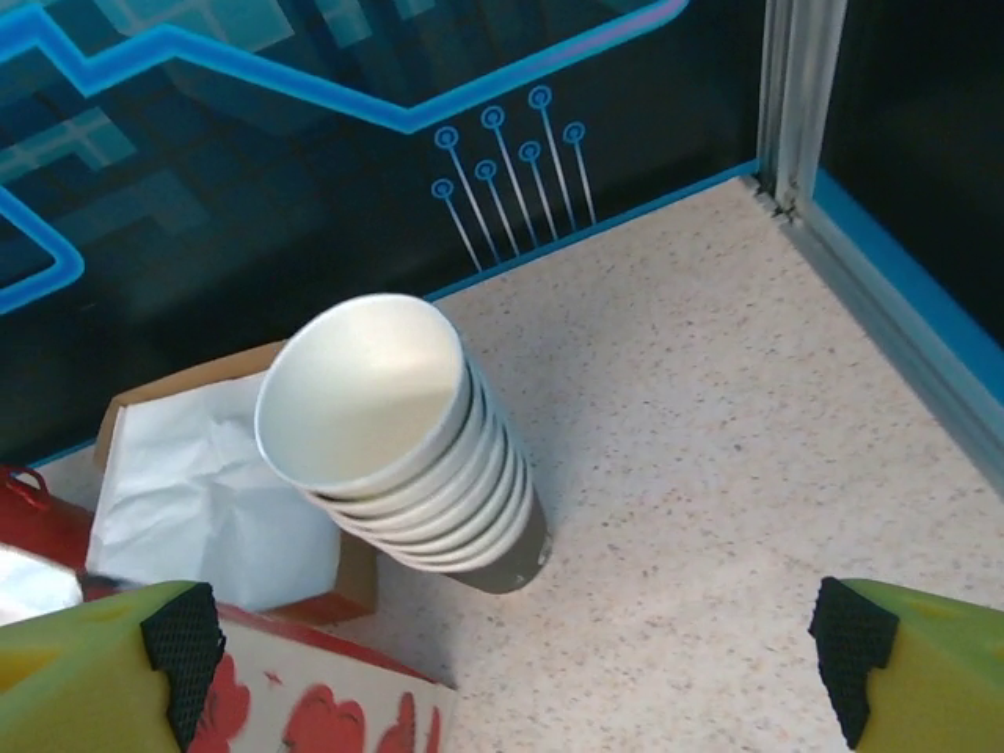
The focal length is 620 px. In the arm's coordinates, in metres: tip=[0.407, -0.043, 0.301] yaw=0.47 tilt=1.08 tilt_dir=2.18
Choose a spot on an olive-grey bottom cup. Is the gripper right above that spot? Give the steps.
Olive-grey bottom cup: at (512, 562)
Going straight down, the gripper lands at: (658, 746)
Error right in the image ~ -0.061 m
Error up in the image ~ 0.084 m
Image right, in the arm's axes = (cos(yaw), sin(yaw)) = (cos(0.47), sin(0.47)) = (0.892, 0.453)
Image up, in the arm's axes = (-sin(yaw), cos(yaw)) = (-0.453, 0.892)
Move = error right * image right + error up * image up = -0.061 * (0.892, 0.453) + 0.084 * (-0.453, 0.892) = (-0.092, 0.047) m
New position = tip + move = (0.407, -0.043) + (-0.092, 0.047) = (0.315, 0.004) m
Distance to move = sqrt((-0.092)**2 + 0.047**2) = 0.103 m
Lined up (within 0.02 m)? 0.103 >= 0.02, so no
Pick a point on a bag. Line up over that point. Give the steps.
Bag: at (204, 471)
Going straight down, the gripper lands at: (658, 746)
Error right in the image ~ -0.300 m
Error up in the image ~ 0.179 m
Image right, in the arm's axes = (cos(yaw), sin(yaw)) = (cos(0.47), sin(0.47)) = (0.892, 0.453)
Image up, in the arm's axes = (-sin(yaw), cos(yaw)) = (-0.453, 0.892)
Move = error right * image right + error up * image up = -0.300 * (0.892, 0.453) + 0.179 * (-0.453, 0.892) = (-0.349, 0.024) m
New position = tip + move = (0.407, -0.043) + (-0.349, 0.024) = (0.058, -0.019) m
Distance to move = sqrt((-0.349)**2 + 0.024**2) = 0.350 m
Lined up before moving (within 0.02 m)? 0.350 >= 0.02, so no
